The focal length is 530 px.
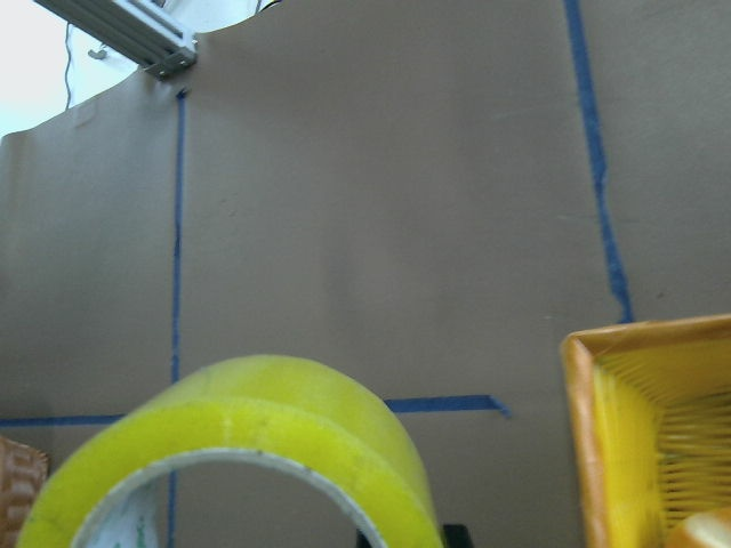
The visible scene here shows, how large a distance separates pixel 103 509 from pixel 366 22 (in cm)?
45.9

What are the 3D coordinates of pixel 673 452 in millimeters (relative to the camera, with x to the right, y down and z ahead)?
(169, 100, 291)

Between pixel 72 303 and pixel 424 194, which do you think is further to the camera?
pixel 72 303

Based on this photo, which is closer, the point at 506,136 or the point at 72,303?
the point at 506,136

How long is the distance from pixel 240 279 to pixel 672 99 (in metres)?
0.368

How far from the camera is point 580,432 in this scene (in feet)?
0.859

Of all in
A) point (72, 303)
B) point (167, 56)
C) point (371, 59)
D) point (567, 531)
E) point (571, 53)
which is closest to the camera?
point (567, 531)

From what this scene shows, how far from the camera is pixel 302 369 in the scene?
0.139 metres

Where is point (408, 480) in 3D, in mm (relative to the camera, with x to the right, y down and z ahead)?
(9, 45, 115)

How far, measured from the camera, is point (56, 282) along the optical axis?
2.110 ft

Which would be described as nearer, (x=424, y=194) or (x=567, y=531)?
(x=567, y=531)

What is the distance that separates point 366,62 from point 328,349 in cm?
25.3

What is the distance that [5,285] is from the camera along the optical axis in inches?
27.72

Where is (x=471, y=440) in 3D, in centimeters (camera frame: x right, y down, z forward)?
(7.1, 11.4, 35.8)

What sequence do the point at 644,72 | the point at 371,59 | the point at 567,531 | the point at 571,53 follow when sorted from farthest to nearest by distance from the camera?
the point at 371,59 > the point at 571,53 > the point at 644,72 > the point at 567,531

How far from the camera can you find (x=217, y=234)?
20.39 inches

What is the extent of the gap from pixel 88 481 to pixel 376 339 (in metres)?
0.307

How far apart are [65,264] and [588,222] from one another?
0.590m

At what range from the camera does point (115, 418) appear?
542 millimetres

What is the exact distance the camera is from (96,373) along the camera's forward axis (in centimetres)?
57.2

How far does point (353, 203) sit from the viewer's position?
444mm

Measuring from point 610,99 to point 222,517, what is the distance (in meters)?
0.444

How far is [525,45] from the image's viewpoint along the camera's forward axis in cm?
39.2
